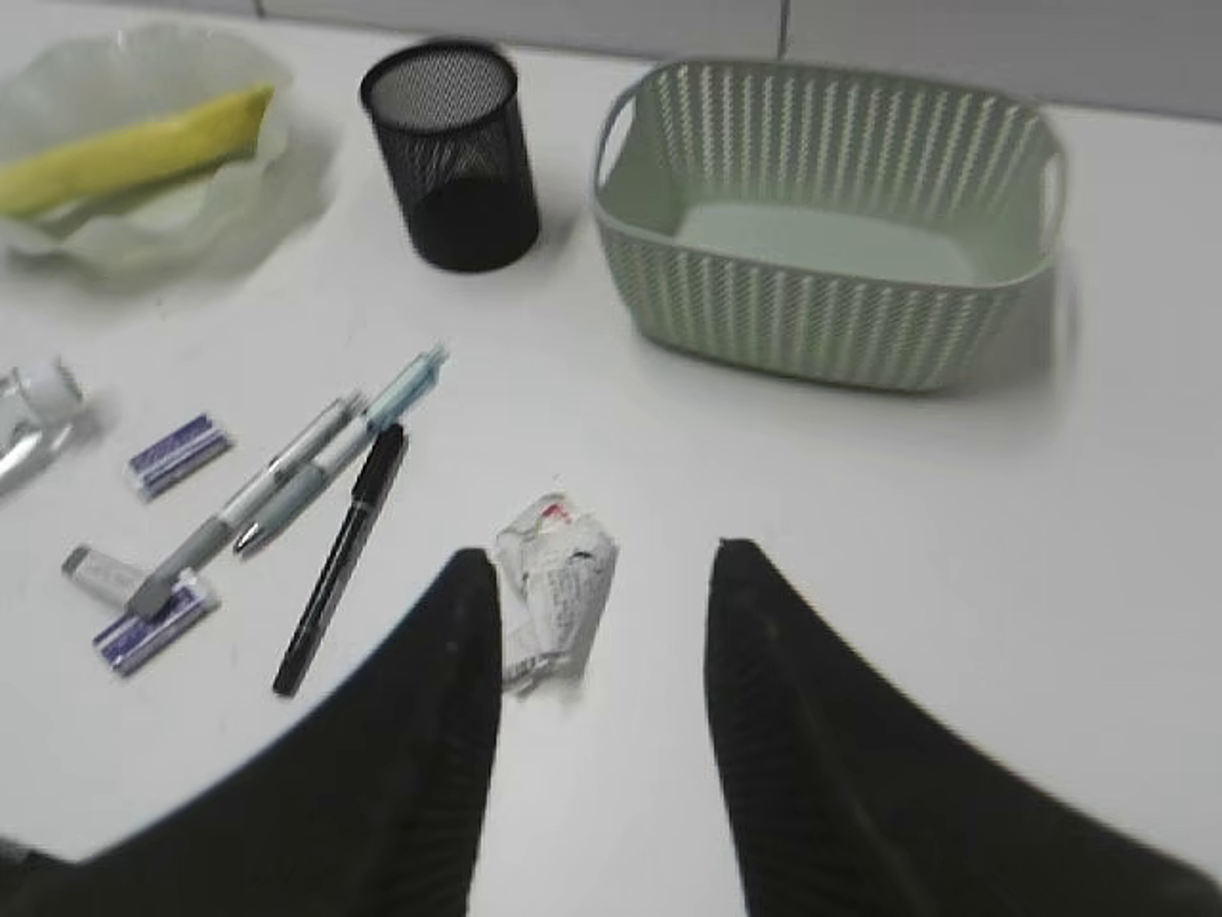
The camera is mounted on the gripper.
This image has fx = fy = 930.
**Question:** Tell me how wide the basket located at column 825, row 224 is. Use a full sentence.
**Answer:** Side to side, the width of the basket located at column 825, row 224 is about 0.201 metres.

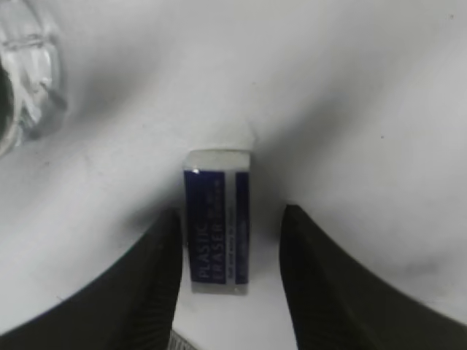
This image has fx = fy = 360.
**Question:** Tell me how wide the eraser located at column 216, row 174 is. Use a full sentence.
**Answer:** Side to side, the width of the eraser located at column 216, row 174 is about 0.020 metres.

